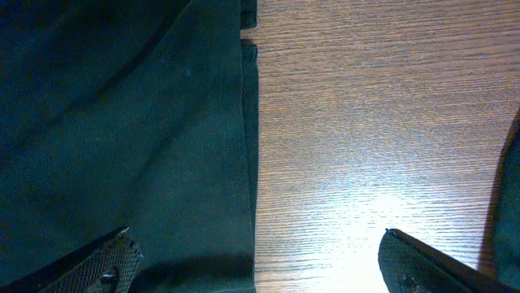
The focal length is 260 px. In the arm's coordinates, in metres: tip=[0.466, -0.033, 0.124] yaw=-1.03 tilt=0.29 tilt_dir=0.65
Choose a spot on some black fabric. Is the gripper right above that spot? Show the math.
Black fabric: at (128, 73)
Spot straight below the gripper: (263, 165)
Error right in the image: about -0.112 m
Error up in the image: about 0.076 m
Image right, in the arm's axes = (cos(yaw), sin(yaw)) = (cos(-1.03), sin(-1.03)) = (0.515, -0.857)
Image up, in the arm's axes = (-sin(yaw), cos(yaw)) = (0.857, 0.515)
Move = error right * image right + error up * image up = -0.112 * (0.515, -0.857) + 0.076 * (0.857, 0.515) = (0.007, 0.135) m
Target = tip + move = (0.466, -0.033) + (0.007, 0.135) = (0.473, 0.102) m
Length of the move = sqrt(0.007^2 + 0.135^2) = 0.135 m
Lined up (within 0.02 m)? 0.135 >= 0.02, so no
